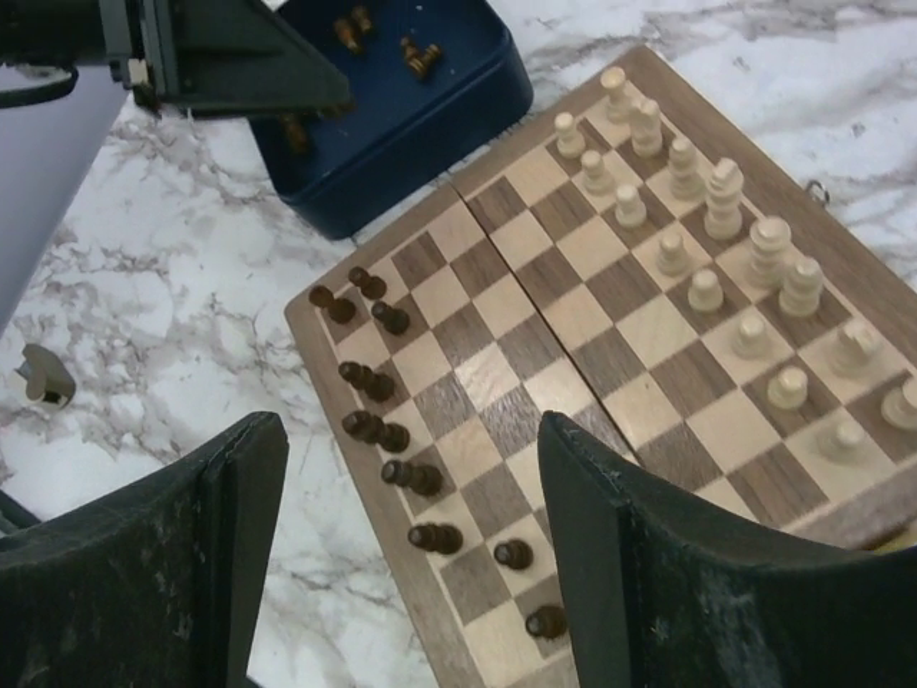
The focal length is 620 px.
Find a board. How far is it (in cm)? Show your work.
Pixel: (555, 326)
Edge pixels: (365, 506), (855, 240)
Apparent size = sqrt((855 - 365)^2 + (506 - 240)^2) = 558 px
Real size: about 28.6 cm
Depth = focal length * real size / apparent size = 620 * 28.6 / 558 = 31.8 cm
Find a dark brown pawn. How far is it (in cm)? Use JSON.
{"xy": [437, 538], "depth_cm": 30.9}
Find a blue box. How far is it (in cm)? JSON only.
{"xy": [416, 125], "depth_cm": 39.4}
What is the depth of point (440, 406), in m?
0.36
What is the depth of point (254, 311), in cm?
47.3
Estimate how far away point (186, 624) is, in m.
0.09
